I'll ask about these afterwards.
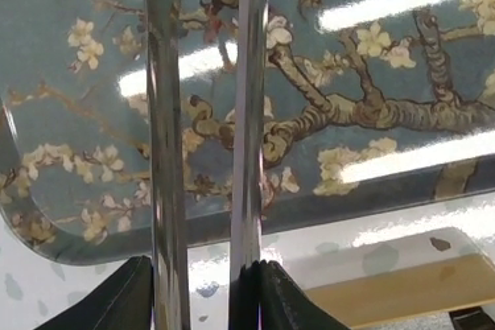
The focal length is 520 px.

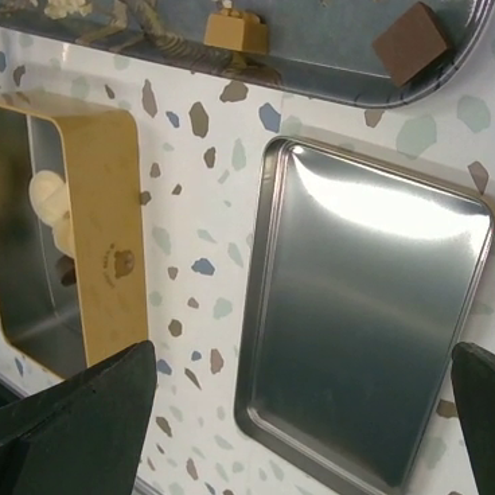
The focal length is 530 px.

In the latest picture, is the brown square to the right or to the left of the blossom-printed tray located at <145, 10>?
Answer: Right.
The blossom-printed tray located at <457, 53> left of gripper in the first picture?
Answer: No.
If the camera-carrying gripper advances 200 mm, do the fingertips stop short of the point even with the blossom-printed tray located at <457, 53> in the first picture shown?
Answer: No.
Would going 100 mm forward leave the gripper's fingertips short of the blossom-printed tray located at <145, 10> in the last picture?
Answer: Yes.
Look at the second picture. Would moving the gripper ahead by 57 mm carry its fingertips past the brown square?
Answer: No.
